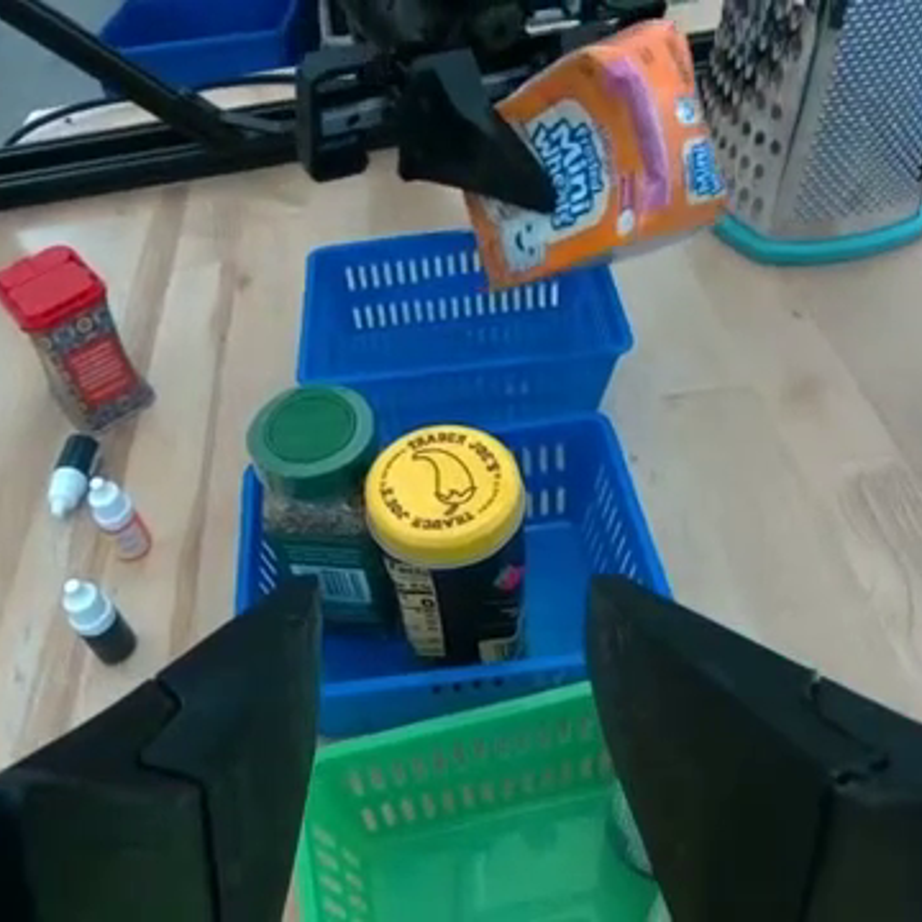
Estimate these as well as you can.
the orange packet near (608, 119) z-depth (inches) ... 11.2
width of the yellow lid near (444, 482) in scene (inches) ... 1.9
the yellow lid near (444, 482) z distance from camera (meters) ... 0.258
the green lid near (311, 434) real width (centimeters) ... 4.3
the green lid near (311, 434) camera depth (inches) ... 11.1
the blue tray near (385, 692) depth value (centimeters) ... 27.3
